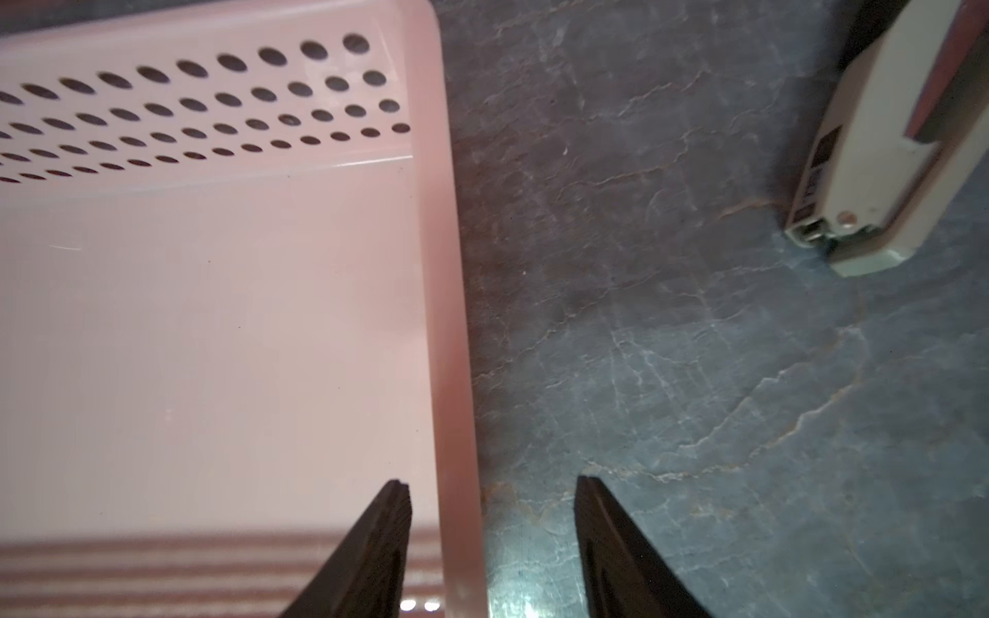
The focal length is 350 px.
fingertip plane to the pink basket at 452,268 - 1 inch
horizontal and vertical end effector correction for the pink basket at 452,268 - Left by 0 inches and up by 2 inches
